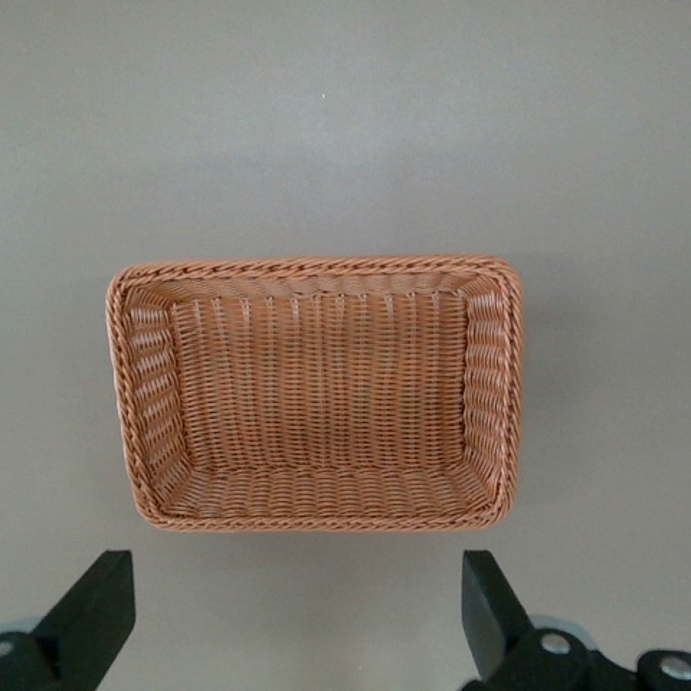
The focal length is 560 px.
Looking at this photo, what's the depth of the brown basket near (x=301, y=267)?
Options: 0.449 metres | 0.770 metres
0.449 metres
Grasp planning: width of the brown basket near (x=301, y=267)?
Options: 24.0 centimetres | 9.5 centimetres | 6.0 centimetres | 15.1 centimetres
24.0 centimetres
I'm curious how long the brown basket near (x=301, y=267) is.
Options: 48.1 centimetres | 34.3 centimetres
34.3 centimetres
